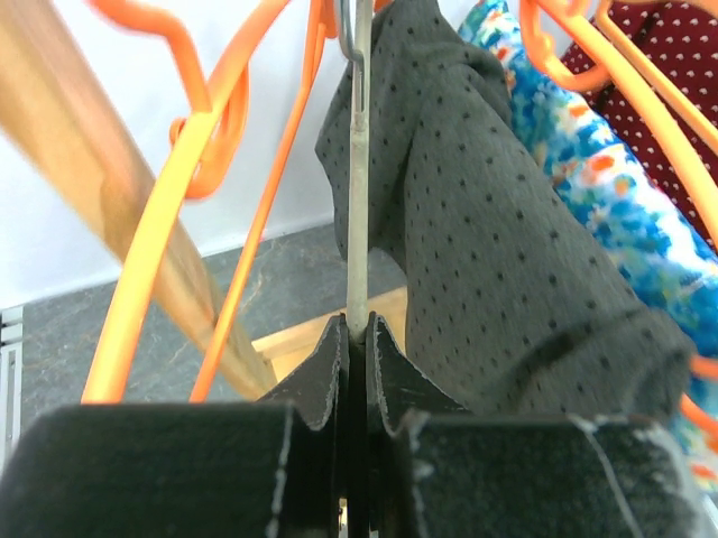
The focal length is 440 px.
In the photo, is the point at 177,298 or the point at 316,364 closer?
the point at 316,364

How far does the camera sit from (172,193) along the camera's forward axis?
13.4cm

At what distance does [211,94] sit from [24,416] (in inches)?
24.45

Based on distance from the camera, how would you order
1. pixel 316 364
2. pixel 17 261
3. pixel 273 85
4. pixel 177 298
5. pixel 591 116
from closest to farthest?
pixel 316 364
pixel 177 298
pixel 591 116
pixel 273 85
pixel 17 261

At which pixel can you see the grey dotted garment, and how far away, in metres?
(494, 224), 0.256 metres

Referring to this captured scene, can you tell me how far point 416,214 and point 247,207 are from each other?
0.395 meters

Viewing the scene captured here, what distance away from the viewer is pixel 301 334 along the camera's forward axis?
579 mm

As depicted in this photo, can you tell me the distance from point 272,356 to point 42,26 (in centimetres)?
53.1

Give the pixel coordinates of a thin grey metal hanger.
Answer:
[357,168]

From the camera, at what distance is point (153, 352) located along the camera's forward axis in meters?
0.606

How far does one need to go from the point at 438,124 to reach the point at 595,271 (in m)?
0.134

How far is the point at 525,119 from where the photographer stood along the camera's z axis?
1.151 ft

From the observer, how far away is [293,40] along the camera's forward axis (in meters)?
0.466

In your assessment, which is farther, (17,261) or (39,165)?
(17,261)

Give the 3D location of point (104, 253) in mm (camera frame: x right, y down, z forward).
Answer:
(-376, -24, 628)

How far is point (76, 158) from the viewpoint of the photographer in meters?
0.114

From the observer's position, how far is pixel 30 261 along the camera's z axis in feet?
1.937

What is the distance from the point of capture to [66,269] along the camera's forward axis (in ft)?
2.052

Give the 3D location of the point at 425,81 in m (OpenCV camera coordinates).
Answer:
(0.040, -0.125, 0.289)
